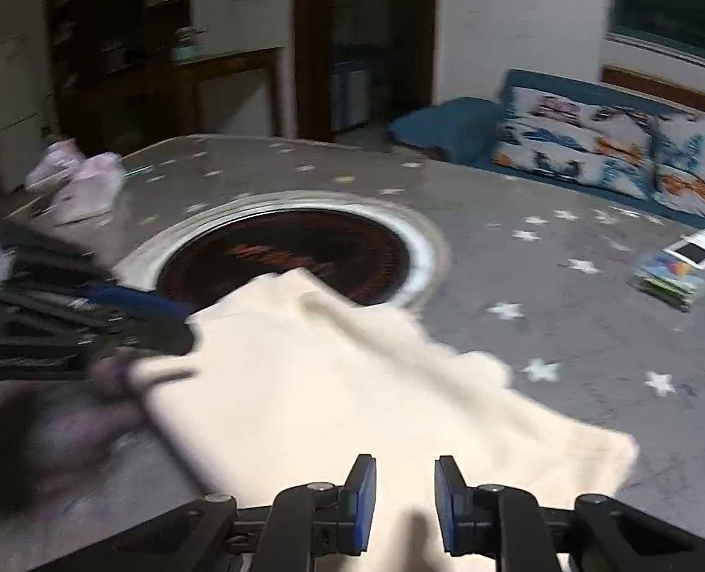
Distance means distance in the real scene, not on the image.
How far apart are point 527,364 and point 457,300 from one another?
0.279 ft

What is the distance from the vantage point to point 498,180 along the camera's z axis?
589 mm

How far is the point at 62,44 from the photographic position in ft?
10.851

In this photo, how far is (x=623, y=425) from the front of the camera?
0.234 m

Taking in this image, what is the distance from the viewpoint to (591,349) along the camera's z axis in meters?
0.295

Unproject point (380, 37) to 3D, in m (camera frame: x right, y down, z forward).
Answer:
(0.186, -2.230, 3.729)

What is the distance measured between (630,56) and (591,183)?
3.586 feet

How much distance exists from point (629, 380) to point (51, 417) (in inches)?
15.43

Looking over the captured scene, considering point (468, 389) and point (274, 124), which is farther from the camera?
point (274, 124)

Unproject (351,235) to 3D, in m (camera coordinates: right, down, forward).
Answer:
(-0.001, -0.051, 0.464)

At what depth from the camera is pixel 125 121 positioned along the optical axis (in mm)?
2856

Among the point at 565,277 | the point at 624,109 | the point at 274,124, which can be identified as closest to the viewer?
the point at 565,277

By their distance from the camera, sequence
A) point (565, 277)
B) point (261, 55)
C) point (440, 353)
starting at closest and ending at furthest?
point (440, 353) < point (565, 277) < point (261, 55)

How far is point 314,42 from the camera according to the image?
2.472 meters

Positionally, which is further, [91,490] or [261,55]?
[261,55]

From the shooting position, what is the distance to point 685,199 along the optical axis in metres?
1.440

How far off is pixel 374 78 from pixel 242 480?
12.606 ft

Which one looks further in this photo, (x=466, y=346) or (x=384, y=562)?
(x=466, y=346)

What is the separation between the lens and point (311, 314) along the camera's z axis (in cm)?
32.2

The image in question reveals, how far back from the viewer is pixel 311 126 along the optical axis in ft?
8.961

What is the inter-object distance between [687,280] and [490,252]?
192 millimetres

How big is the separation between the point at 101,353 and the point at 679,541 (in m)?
0.208

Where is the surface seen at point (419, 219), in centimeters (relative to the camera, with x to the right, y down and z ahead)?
(6.9, -7.0, 48.3)
